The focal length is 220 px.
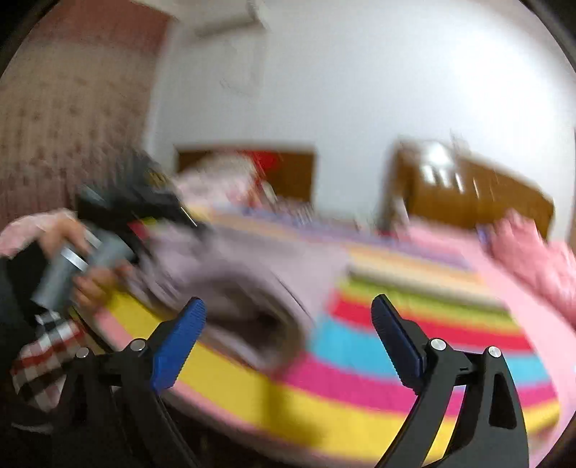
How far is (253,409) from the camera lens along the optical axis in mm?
136

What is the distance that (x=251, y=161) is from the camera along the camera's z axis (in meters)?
1.439

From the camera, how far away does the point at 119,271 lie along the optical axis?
24.3cm

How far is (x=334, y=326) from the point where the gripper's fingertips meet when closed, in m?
0.149

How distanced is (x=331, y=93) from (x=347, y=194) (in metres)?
0.825

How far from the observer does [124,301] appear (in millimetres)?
226

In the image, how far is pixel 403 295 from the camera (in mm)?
323

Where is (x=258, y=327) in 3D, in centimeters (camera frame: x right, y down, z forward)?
(-2.8, 8.1, 19.1)

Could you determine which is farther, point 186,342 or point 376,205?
point 376,205

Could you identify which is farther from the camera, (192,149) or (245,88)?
(192,149)

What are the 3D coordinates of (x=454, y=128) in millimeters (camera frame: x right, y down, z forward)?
(1276, -848, 1204)

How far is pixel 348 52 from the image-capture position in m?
1.277

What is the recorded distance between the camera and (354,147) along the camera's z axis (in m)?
1.526

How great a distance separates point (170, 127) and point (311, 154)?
1.589 m

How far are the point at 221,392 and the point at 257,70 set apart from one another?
2.133 m

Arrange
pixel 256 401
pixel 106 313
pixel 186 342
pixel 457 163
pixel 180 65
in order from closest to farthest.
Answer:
pixel 186 342
pixel 256 401
pixel 106 313
pixel 457 163
pixel 180 65

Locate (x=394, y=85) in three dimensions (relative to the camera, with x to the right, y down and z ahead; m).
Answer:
(0.804, -1.165, 1.266)

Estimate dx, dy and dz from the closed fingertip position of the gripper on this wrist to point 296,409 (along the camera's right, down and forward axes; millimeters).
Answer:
(5, 101, 11)

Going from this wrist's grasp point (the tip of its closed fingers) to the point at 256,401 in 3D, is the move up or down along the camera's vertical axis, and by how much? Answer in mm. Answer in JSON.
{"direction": "down", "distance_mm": 96}

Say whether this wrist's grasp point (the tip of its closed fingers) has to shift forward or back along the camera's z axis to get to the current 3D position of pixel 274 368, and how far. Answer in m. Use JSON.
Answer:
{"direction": "forward", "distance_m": 0.047}

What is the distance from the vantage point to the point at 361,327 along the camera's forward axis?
248 millimetres

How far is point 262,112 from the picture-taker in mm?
1651

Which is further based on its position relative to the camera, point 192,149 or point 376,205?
point 192,149

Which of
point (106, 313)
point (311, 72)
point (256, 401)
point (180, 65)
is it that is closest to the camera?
point (256, 401)

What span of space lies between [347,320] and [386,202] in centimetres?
152.3

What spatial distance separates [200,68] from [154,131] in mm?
903

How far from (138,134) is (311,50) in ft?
6.292
